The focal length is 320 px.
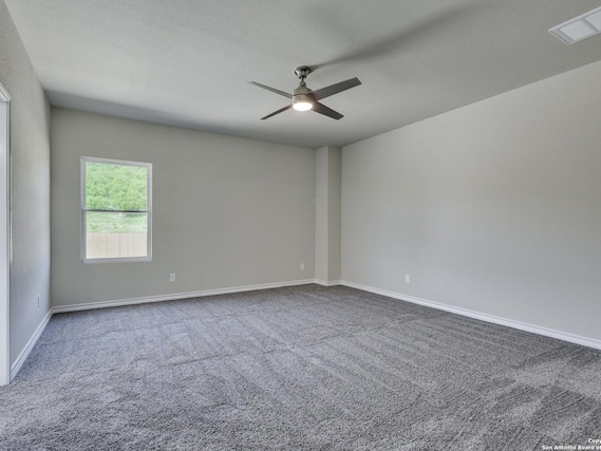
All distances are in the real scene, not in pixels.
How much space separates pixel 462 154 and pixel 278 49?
292 centimetres

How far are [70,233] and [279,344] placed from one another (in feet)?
11.0

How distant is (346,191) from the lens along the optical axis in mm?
6358

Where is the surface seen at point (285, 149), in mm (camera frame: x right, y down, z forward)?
(-296, -1494, 6304)

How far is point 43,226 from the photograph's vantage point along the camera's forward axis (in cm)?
376

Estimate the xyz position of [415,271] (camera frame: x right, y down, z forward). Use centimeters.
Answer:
(179, 72, 504)

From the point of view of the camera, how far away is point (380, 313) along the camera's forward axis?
444 centimetres

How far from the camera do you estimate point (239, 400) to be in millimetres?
2219

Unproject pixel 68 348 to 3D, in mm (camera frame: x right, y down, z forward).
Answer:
(-2281, 1201, 3108)

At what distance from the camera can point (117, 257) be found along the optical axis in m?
4.74

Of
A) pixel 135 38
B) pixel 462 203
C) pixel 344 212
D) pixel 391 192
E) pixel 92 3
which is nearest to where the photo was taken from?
pixel 92 3

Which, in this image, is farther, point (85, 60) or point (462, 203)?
point (462, 203)

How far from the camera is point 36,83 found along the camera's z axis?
3.36 meters

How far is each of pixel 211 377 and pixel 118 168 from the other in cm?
363

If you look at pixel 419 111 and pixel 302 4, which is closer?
pixel 302 4

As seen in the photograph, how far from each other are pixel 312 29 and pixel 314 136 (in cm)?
311

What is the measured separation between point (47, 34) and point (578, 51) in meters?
4.67

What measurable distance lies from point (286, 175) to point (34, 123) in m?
3.93

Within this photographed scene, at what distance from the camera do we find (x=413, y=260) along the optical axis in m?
5.08

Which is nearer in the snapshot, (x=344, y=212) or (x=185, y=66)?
(x=185, y=66)

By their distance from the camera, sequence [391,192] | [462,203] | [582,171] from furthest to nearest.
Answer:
[391,192]
[462,203]
[582,171]

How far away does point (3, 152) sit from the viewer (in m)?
2.32

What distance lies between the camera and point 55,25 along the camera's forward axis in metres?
2.56
